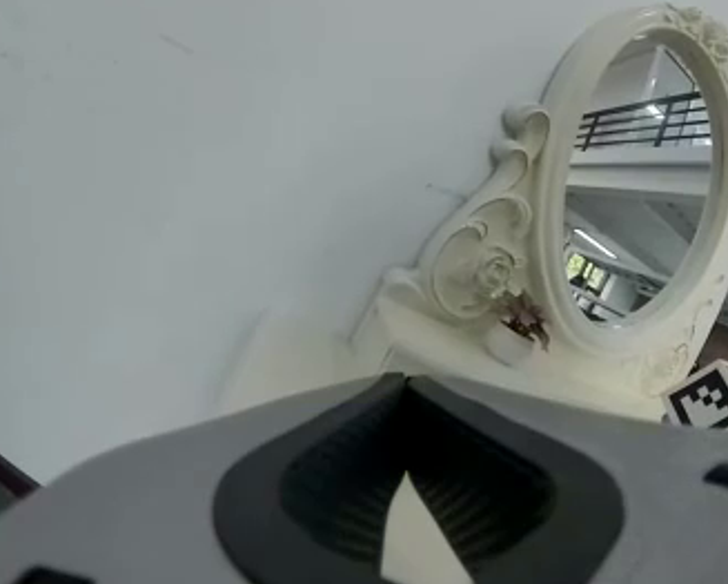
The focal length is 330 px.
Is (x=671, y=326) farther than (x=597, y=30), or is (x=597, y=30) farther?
(x=671, y=326)

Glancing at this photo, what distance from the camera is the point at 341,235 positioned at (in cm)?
44.3

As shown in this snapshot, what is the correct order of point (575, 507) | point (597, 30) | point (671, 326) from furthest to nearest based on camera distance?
1. point (671, 326)
2. point (597, 30)
3. point (575, 507)

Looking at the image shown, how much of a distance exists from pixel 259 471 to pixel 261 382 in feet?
0.891

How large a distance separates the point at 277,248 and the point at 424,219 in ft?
0.663

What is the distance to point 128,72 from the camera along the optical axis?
0.340 m

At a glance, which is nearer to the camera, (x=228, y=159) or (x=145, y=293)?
(x=228, y=159)

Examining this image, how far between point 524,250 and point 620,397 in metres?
0.407

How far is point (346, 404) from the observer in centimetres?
10.0

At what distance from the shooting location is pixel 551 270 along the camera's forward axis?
0.441 m

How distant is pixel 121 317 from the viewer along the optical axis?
445 mm

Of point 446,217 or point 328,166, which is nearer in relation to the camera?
point 328,166

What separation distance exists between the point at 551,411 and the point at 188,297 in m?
0.464

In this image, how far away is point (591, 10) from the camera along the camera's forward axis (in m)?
0.345

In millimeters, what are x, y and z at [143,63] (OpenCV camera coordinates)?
(-302, -278, 339)

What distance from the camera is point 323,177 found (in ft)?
1.358

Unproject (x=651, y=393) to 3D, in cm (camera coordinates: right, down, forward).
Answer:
(59.0, 24.9, 57.3)

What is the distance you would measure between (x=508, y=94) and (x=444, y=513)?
490 mm

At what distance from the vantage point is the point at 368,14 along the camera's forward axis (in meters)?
0.341

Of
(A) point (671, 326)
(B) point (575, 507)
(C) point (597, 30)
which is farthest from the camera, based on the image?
(A) point (671, 326)

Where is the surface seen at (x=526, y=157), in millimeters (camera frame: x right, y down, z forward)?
(216, -174, 387)

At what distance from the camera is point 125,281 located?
431 mm

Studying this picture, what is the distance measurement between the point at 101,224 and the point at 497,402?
518 mm
